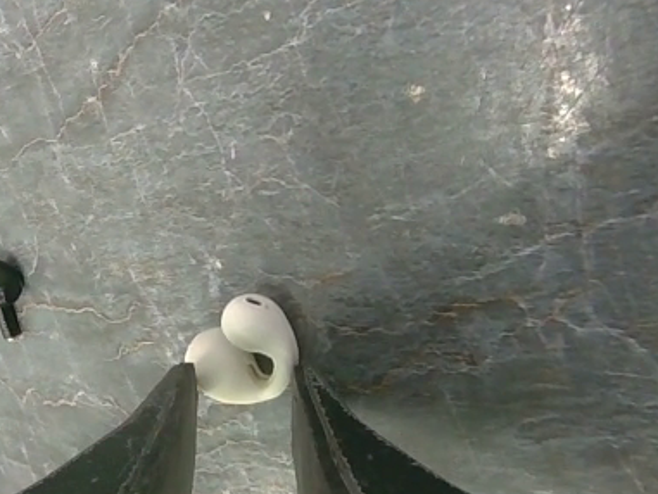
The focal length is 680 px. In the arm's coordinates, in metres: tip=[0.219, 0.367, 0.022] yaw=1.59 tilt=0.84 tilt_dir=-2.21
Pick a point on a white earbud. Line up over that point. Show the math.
White earbud: pixel (254, 327)
Spot straight below the gripper: (250, 378)
Offset right in the picture ~ 0.000 m
Offset up in the picture ~ 0.013 m
Picture right, in the arm's axes = (cos(yaw), sin(yaw)) = (cos(1.59), sin(1.59)) = (-0.019, 1.000)
Picture up, in the arm's axes = (-sin(yaw), cos(yaw)) = (-1.000, -0.019)
Move = offset right * picture right + offset up * picture up = 0.000 * (-0.019, 1.000) + 0.013 * (-1.000, -0.019) = (-0.013, 0.000) m
Target = tip + move = (0.219, 0.367) + (-0.013, 0.000) = (0.206, 0.367) m
Length of the move = sqrt((-0.013)**2 + 0.000**2) = 0.013 m
Already lined up (within 0.02 m)? 0.013 < 0.02, so yes
